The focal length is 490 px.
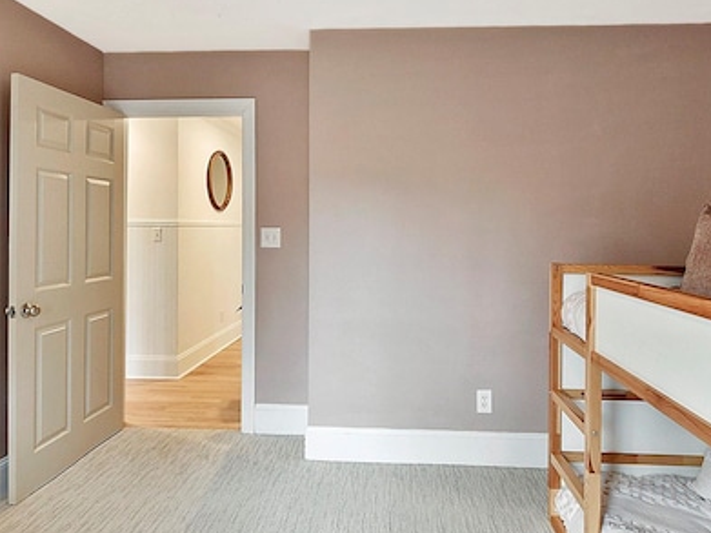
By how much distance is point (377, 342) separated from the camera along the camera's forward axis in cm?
265

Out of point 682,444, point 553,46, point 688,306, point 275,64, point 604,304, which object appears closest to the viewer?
point 688,306

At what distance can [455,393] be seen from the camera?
104 inches

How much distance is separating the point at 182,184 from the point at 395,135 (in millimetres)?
2457

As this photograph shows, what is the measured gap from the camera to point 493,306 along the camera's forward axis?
102 inches

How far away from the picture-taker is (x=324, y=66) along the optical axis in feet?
8.40

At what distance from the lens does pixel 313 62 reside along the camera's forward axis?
2566mm

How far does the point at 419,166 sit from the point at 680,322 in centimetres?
163

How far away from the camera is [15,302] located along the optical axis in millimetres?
2268

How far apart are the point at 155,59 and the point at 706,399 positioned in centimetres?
320

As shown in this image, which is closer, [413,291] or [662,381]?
[662,381]

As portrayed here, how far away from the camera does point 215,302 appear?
16.1 ft

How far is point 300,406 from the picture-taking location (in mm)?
3070

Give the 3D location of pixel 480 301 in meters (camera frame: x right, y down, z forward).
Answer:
(0.67, 0.17, 2.58)

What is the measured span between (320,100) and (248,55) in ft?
2.39

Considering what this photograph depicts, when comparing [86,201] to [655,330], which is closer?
[655,330]

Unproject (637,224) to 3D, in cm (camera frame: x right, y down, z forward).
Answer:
(148, -23, 248)

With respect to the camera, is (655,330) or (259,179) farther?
(259,179)

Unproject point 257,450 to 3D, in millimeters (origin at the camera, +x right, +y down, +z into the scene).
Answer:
(-544, 1020, 2856)

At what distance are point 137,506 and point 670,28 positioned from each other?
3478 mm

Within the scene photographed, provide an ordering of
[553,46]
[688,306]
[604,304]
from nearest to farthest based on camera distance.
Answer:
[688,306] < [604,304] < [553,46]

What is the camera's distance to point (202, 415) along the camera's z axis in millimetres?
3392

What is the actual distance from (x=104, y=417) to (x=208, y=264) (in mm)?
1982
